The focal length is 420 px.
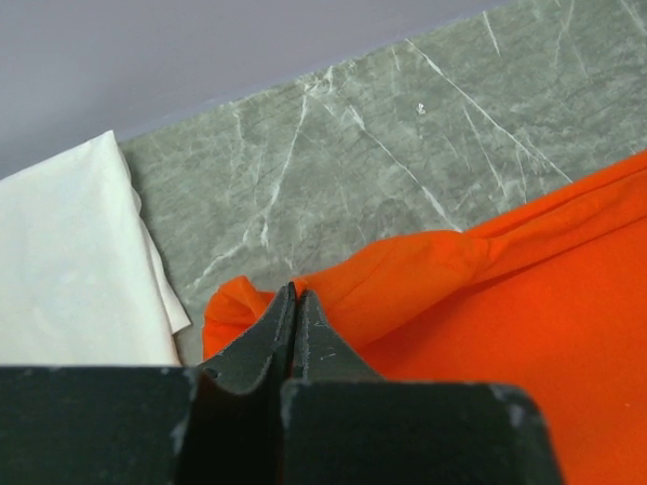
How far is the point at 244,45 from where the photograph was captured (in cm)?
37.7

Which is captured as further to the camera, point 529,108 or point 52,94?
point 529,108

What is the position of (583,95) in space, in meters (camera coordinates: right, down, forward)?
(0.243, -0.137, 0.396)

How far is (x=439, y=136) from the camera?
38.4 cm

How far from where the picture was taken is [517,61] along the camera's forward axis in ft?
1.375

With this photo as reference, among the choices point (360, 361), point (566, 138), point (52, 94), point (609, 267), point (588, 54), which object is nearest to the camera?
point (360, 361)

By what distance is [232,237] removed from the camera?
0.351 metres

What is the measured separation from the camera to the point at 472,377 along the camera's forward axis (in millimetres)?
277

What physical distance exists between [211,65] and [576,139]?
1.089ft

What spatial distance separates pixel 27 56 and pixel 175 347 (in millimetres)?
242

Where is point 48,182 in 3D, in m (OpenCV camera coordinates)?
(-0.233, -0.051, 0.351)

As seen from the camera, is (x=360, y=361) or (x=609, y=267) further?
(x=609, y=267)

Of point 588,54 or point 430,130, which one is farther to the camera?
point 588,54

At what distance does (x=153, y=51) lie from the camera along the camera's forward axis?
34.6 cm

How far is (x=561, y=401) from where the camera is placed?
0.273 m

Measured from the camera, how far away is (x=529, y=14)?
44.6cm

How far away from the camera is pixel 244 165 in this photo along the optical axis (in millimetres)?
381

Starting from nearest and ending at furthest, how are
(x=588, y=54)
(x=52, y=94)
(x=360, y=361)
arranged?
(x=360, y=361) < (x=52, y=94) < (x=588, y=54)

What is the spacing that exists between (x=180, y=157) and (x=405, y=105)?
216 mm

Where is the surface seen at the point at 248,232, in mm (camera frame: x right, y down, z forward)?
(-62, -8, 352)

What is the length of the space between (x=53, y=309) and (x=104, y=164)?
124 mm

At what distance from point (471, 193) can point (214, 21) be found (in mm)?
256

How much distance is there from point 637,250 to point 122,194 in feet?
1.324
